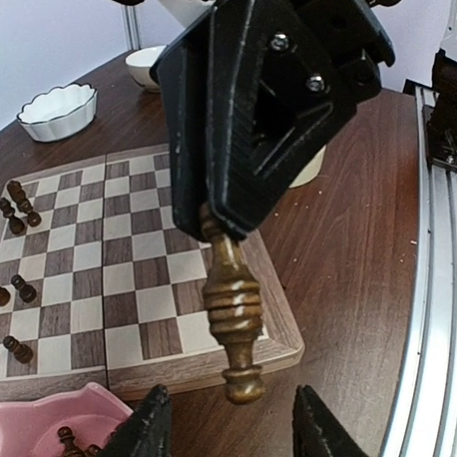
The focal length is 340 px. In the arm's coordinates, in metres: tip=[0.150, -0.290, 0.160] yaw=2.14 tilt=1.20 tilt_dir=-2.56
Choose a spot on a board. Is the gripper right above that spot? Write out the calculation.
Board: at (115, 319)
Spot straight below the gripper: (233, 401)
Offset right in the image ≈ -0.095 m
Offset up in the image ≈ 0.091 m
Image right, in the arm's axes = (cos(yaw), sin(yaw)) = (cos(2.14), sin(2.14)) = (-0.539, 0.842)
Image up, in the arm's axes = (-sin(yaw), cos(yaw)) = (-0.842, -0.539)
Move = offset right * image right + offset up * image up = -0.095 * (-0.539, 0.842) + 0.091 * (-0.842, -0.539) = (-0.025, -0.129) m
Goal = tip + move = (0.150, -0.290) + (-0.025, -0.129) = (0.125, -0.419) m
Length of the move = sqrt((-0.025)^2 + (-0.129)^2) = 0.131 m
Lined up (within 0.02 m)? 0.131 >= 0.02, so no
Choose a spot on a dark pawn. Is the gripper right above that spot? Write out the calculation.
Dark pawn: at (26, 289)
Spot straight below the gripper: (233, 401)
Offset right in the image ≈ -0.179 m
Offset up in the image ≈ 0.106 m
Image right, in the arm's axes = (cos(yaw), sin(yaw)) = (cos(2.14), sin(2.14)) = (-0.539, 0.842)
Image up, in the arm's axes = (-sin(yaw), cos(yaw)) = (-0.842, -0.539)
Move = offset right * image right + offset up * image up = -0.179 * (-0.539, 0.842) + 0.106 * (-0.842, -0.539) = (0.007, -0.208) m
Goal = tip + move = (0.150, -0.290) + (0.007, -0.208) = (0.157, -0.498) m
Length of the move = sqrt(0.007^2 + (-0.208)^2) = 0.208 m
Lined up (within 0.02 m)? 0.208 >= 0.02, so no
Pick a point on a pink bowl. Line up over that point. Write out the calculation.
Pink bowl: at (91, 411)
Spot straight below the gripper: (233, 401)
Offset right in the image ≈ -0.104 m
Offset up in the image ≈ 0.019 m (as if seen from straight overhead; perspective puts the point's pixel below the landing spot)
Image right, in the arm's axes = (cos(yaw), sin(yaw)) = (cos(2.14), sin(2.14)) = (-0.539, 0.842)
Image up, in the arm's axes = (-sin(yaw), cos(yaw)) = (-0.842, -0.539)
Move = offset right * image right + offset up * image up = -0.104 * (-0.539, 0.842) + 0.019 * (-0.842, -0.539) = (0.040, -0.098) m
Goal = tip + move = (0.150, -0.290) + (0.040, -0.098) = (0.190, -0.388) m
Length of the move = sqrt(0.040^2 + (-0.098)^2) = 0.106 m
Lined up to begin with (within 0.02 m)? 0.106 >= 0.02, so no
